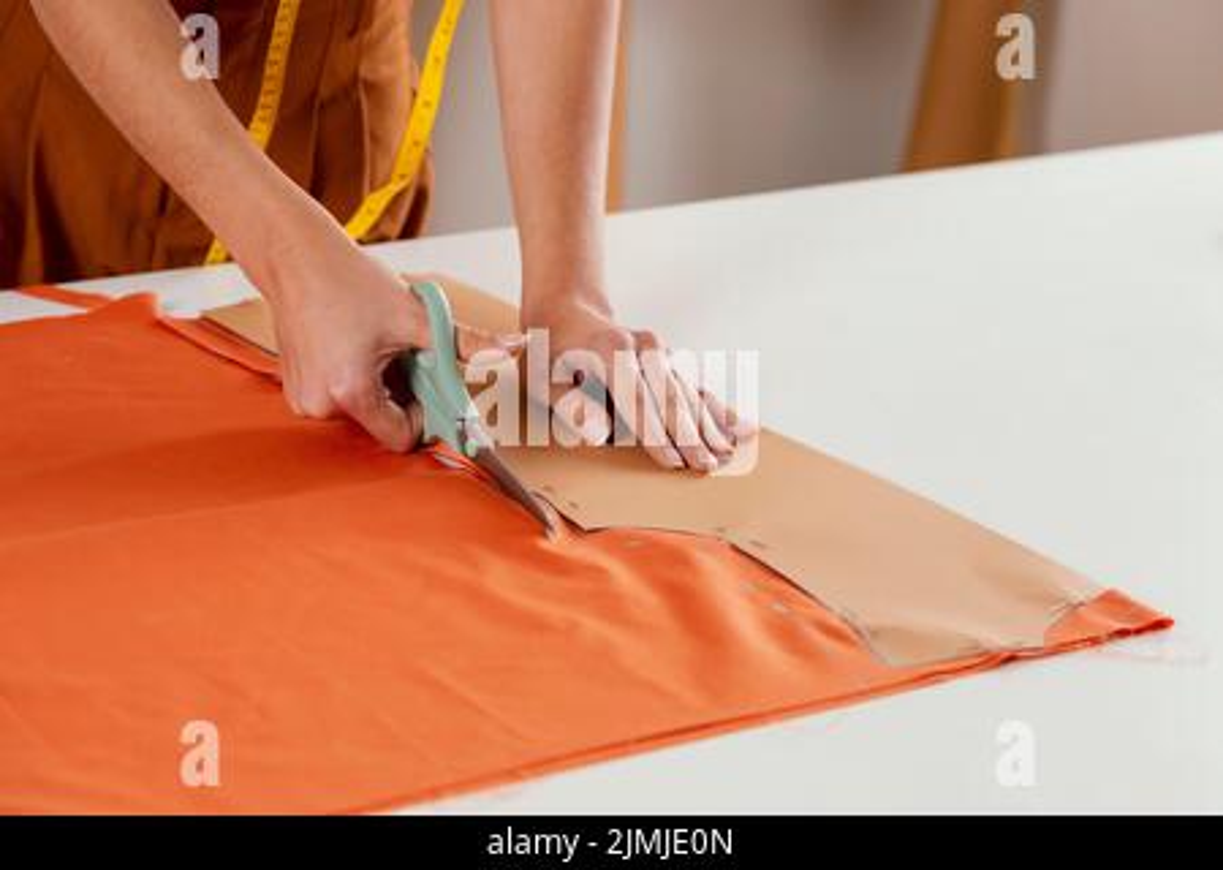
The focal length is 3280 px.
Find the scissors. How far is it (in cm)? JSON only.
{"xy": [457, 403], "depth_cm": 193.4}
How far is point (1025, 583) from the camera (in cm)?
181.0
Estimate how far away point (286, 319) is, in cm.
200.0
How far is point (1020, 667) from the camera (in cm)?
172.7
